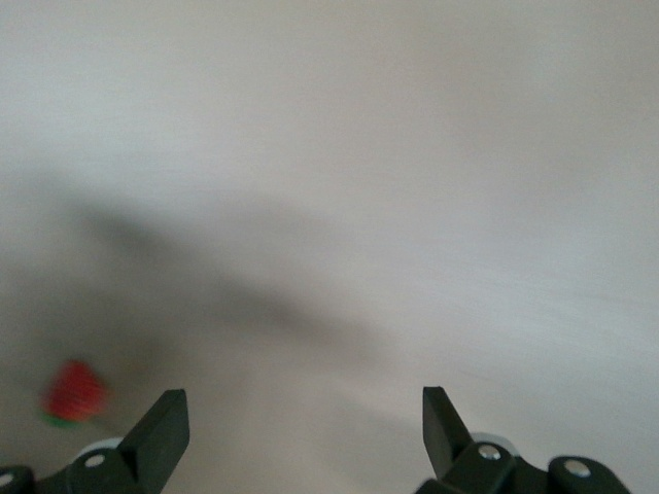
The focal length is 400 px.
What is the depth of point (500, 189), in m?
0.242
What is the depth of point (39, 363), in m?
0.258
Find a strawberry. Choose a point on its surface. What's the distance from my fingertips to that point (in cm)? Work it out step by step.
Where the fingertips would meet: pixel (305, 393), depth ≈ 16.4 cm
Strawberry: pixel (74, 394), depth ≈ 25.7 cm
Forward = object depth − fingertip depth = 25.7 − 16.4 = 9.3 cm
Right of the fingertips ≈ -15.7 cm
Down from the fingertips ≈ 3.5 cm
Distance = √(forward² + right² + down²) = √(9.3² + (-15.7)² + 3.5²) = 18.6 cm
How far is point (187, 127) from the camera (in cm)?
25.4
